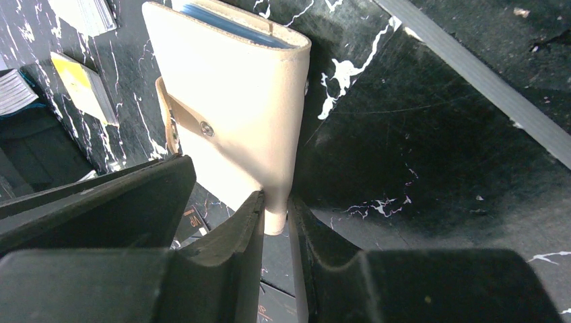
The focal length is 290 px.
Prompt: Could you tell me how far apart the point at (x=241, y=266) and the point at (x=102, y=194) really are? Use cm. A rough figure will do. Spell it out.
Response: six centimetres

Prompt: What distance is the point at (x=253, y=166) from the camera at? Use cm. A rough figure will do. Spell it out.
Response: fourteen centimetres

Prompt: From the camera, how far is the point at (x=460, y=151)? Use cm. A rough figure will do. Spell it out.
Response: eight centimetres

